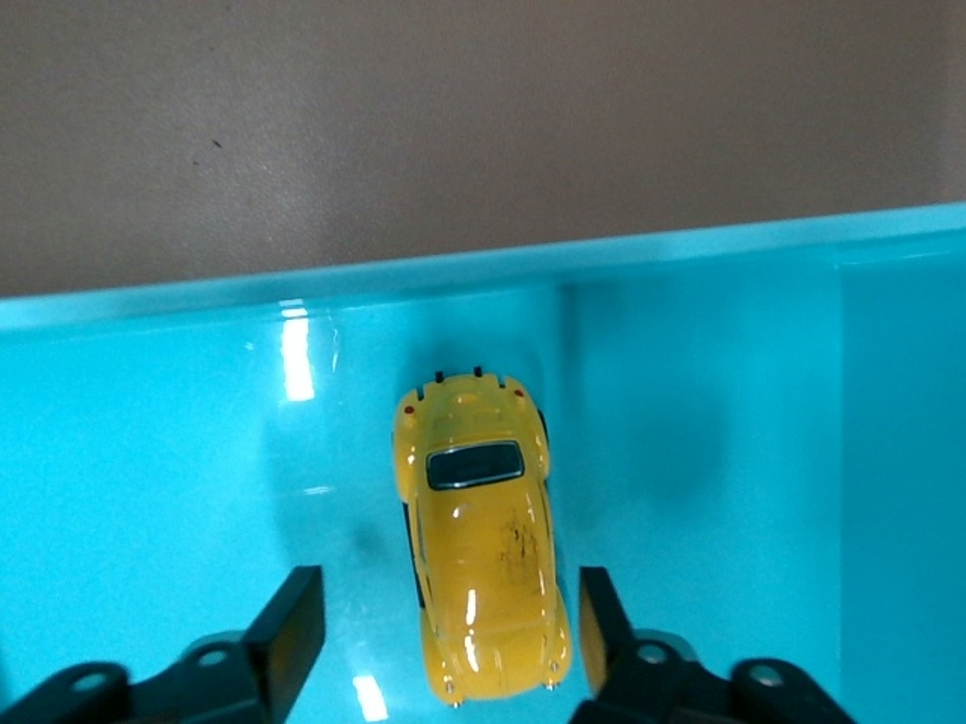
**Is the yellow beetle car narrow enough to fit in the gripper, which opens to 2 cm?
a. Yes
b. No**
b.

**On the image's horizontal axis, does the yellow beetle car fall left or right of the bin at (x=183, y=496)?
a. left
b. right**
b.

